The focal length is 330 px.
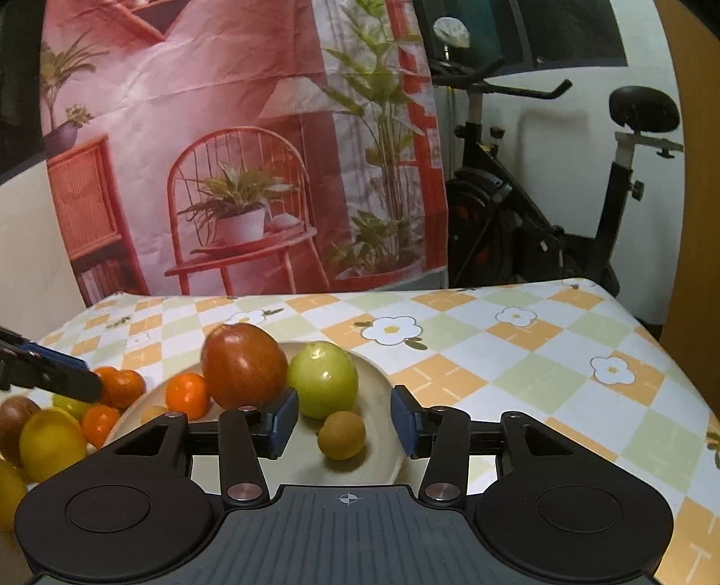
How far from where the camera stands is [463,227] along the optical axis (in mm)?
1199

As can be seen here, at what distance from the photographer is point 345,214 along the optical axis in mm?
1019

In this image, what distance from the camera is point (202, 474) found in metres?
0.173

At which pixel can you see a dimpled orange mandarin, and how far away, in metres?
[188,395], 0.212 metres

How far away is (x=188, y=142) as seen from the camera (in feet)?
2.439

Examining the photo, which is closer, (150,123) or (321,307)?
(321,307)

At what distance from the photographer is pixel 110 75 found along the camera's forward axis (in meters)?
0.558

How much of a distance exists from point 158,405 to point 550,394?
0.285 m

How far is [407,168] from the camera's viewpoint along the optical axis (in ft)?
3.423

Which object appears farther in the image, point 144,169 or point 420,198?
point 420,198

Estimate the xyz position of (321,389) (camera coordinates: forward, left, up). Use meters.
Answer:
(0.192, 0.015, -0.043)

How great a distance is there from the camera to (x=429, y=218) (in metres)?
1.142

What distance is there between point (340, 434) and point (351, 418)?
0.037 ft

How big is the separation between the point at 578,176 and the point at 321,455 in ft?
4.184

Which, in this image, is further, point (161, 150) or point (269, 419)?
point (161, 150)

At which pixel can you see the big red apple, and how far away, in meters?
[243,365], 0.203 meters

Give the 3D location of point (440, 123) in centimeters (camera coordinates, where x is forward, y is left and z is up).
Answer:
(109.5, -36.0, 73.1)

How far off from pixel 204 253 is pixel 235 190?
19.6 centimetres

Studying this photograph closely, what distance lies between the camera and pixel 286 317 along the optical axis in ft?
1.240

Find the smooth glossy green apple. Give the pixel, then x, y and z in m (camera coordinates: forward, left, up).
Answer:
(322, 379), at (0.193, 0.014, -0.037)
